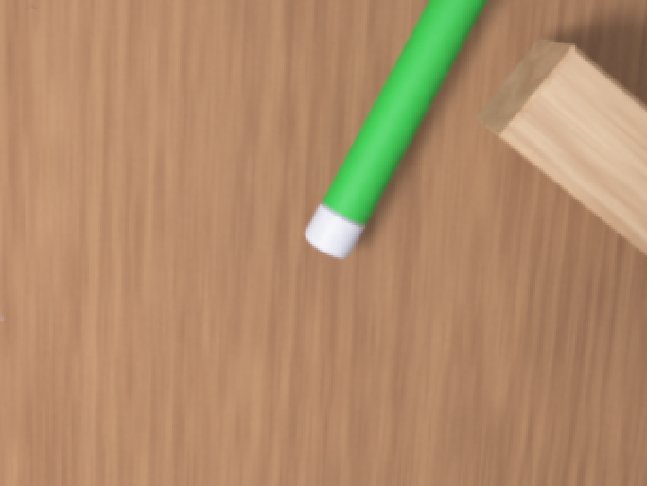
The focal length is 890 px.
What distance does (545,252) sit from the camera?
0.278 meters

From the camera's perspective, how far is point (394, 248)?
27.7 cm

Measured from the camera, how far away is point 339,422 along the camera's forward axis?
0.958ft

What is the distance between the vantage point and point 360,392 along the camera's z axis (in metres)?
0.289

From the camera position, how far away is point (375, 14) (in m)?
0.257
